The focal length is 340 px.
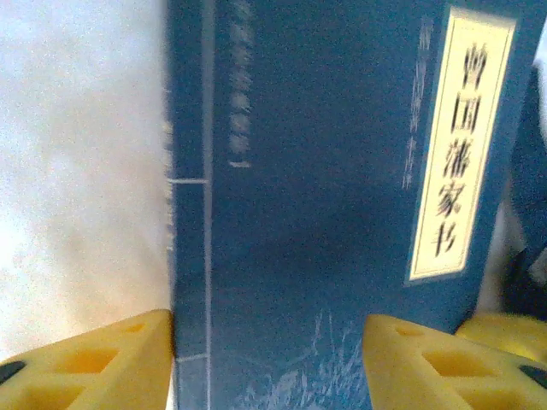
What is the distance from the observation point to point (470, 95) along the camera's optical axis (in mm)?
114

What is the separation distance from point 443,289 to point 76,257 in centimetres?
12.8

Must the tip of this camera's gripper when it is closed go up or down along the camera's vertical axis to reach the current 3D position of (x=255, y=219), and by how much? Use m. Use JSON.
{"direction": "up", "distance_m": 0.031}

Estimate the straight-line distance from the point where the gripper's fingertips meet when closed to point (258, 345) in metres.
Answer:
0.01

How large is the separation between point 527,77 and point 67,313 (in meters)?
0.17

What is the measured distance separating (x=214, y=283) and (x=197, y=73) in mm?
54

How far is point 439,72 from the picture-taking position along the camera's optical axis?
107 millimetres

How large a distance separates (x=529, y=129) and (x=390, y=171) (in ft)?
0.27

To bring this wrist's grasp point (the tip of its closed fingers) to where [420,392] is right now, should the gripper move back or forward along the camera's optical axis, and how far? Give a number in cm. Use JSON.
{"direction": "back", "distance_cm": 3.3}

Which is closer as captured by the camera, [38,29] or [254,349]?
[38,29]

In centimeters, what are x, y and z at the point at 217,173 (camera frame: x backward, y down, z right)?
(-8.6, -0.9, -1.3)

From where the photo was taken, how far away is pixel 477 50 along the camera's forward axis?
110 millimetres

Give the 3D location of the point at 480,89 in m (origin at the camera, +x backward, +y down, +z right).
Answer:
(-0.115, -0.041, 0.074)

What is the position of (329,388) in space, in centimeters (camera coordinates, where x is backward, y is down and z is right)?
(-12.0, 6.5, 2.2)

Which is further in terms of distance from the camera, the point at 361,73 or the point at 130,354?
the point at 361,73

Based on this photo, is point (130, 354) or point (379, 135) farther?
point (379, 135)

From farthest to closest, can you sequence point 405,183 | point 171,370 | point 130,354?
point 405,183 > point 171,370 > point 130,354

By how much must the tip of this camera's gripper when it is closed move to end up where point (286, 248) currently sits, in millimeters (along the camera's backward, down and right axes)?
(-6, -22, 5)

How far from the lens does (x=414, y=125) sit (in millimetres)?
108

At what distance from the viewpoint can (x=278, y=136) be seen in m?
0.09

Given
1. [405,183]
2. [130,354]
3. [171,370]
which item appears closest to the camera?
[130,354]

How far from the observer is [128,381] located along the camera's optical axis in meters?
0.06

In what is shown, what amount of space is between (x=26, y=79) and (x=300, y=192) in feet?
0.24

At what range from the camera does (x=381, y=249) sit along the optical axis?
0.11 metres

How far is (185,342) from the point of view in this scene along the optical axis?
0.09m

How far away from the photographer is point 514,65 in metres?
0.12
